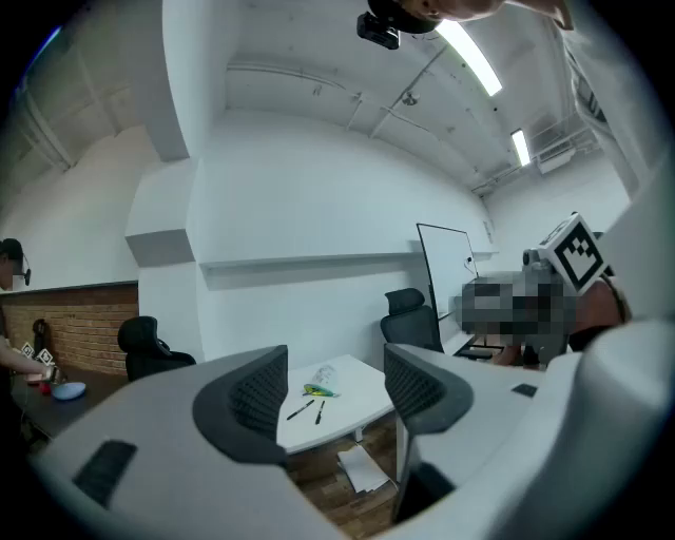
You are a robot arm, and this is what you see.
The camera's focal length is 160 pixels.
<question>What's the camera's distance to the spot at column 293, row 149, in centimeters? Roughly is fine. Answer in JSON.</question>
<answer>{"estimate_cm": 119}</answer>
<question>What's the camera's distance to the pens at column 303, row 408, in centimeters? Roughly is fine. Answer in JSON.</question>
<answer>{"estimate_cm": 51}</answer>
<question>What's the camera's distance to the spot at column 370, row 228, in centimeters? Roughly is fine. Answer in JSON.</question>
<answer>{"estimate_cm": 131}</answer>
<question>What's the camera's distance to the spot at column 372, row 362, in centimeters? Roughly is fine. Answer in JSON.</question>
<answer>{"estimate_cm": 119}</answer>
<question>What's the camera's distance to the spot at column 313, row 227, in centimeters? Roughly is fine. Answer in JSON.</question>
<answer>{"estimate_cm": 109}</answer>
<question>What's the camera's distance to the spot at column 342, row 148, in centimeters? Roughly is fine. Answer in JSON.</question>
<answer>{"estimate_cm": 145}</answer>
